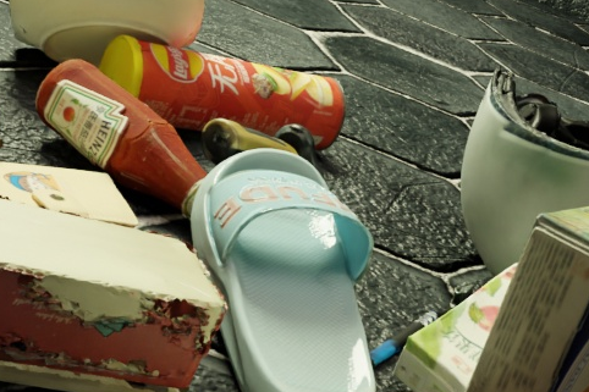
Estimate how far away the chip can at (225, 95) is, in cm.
98.1
